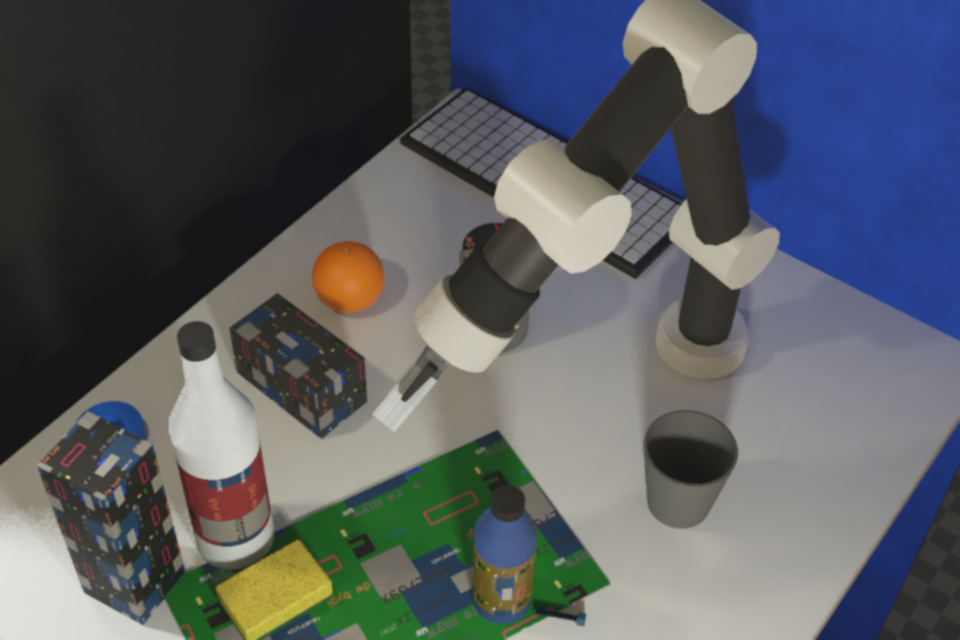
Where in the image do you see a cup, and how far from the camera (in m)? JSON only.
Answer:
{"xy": [686, 460], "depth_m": 1.418}

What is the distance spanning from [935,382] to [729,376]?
0.223m

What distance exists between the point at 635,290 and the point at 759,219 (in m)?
0.244

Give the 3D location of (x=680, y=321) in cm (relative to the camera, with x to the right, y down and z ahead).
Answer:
(21.5, 0.2, 151.5)

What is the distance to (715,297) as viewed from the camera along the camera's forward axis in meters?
1.451

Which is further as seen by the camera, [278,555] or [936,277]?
[936,277]

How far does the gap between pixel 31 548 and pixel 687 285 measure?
0.708 meters

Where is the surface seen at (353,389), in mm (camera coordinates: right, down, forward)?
(-130, 72, 1454)

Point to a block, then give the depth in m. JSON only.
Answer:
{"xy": [393, 402], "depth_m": 1.194}

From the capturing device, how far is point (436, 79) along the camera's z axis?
324.2 cm

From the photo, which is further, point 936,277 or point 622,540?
point 936,277

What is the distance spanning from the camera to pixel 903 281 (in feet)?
5.135

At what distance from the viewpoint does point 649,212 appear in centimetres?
166.8

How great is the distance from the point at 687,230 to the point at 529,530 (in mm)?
363

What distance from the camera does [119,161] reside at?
4.931 feet

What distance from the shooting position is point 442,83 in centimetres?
323.3

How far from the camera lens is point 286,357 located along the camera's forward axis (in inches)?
56.44

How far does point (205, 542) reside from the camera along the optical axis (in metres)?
1.327

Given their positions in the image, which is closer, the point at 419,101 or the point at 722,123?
the point at 722,123
